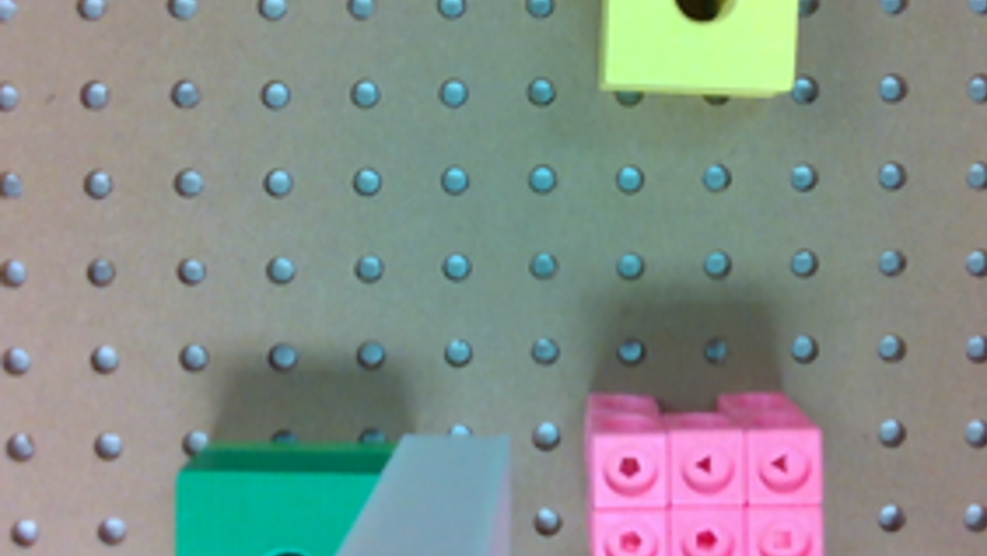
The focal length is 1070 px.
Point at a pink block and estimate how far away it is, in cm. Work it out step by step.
Pixel: (782, 533)
Edge pixels: (747, 543), (824, 543)
Apparent span = 824 - 747 = 77 px
True span ≈ 2.0 cm
Distance from the camera = focal length * true span / apparent span = 1070 * 2.0 / 77 = 27.8 cm
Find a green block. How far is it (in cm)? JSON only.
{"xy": [267, 515], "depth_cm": 28.3}
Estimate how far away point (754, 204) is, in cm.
31.1
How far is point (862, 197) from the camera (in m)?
0.312
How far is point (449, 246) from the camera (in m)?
0.310
